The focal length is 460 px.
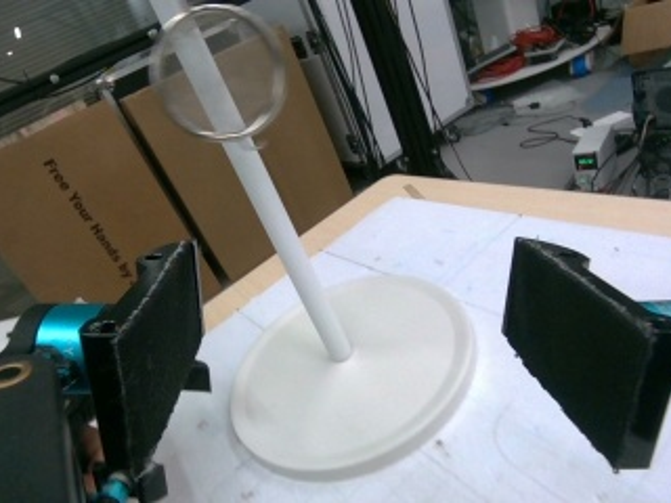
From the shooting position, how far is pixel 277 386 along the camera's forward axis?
1.230 ft

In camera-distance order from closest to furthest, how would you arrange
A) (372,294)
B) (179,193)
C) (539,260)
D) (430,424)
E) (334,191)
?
(539,260)
(430,424)
(372,294)
(179,193)
(334,191)

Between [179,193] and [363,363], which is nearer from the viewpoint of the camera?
[363,363]

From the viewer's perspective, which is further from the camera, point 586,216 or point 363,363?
point 586,216

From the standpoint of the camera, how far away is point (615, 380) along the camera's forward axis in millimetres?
73

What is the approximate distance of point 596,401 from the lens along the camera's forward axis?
0.255 feet

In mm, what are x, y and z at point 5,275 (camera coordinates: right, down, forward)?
(-1708, 125, 2227)

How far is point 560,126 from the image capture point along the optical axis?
212.7cm

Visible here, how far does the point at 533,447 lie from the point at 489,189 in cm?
36.8

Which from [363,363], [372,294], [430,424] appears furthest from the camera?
[372,294]

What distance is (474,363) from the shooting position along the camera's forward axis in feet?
1.078

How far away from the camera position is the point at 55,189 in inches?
63.95

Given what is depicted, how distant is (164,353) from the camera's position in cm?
8.3

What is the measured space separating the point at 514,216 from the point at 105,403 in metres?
0.461

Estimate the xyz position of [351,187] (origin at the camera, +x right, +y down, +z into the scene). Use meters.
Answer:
(0.077, -0.330, 2.362)

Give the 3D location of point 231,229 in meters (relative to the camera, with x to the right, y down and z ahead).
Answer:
(-0.475, -0.100, 2.047)

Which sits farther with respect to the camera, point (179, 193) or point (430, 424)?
point (179, 193)

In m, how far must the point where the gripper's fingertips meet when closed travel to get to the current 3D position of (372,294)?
0.322

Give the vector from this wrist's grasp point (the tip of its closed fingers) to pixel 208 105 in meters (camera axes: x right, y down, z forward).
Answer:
(-0.069, -0.086, 0.124)

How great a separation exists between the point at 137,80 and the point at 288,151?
2.251ft

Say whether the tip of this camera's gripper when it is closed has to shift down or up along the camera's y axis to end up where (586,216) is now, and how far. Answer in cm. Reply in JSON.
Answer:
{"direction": "up", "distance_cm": 4.2}

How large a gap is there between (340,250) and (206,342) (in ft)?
0.620

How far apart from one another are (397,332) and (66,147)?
1.682 meters

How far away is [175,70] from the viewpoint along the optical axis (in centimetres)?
23.0

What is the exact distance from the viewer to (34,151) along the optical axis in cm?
156.1

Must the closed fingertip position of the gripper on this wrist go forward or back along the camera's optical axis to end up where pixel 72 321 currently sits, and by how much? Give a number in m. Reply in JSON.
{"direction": "back", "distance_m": 0.036}

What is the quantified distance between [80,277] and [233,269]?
0.650 metres
